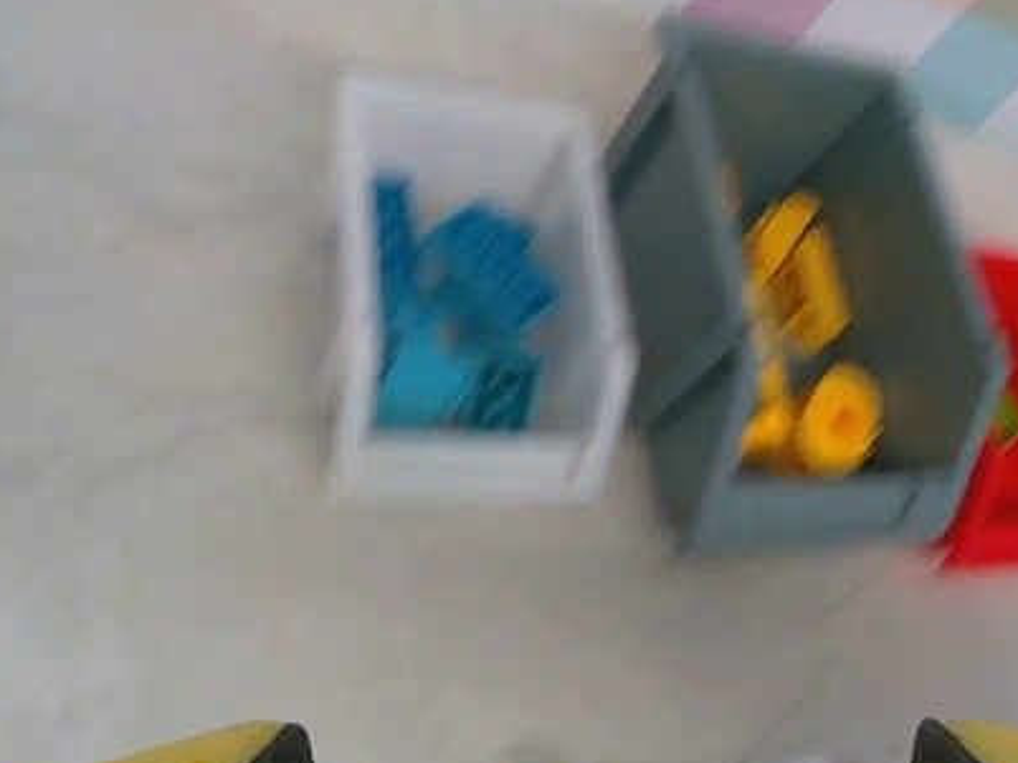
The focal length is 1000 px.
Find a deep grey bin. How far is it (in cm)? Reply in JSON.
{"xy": [819, 122], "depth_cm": 56.4}
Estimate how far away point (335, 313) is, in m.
0.47
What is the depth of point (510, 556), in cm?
45.5
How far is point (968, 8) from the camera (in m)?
0.67
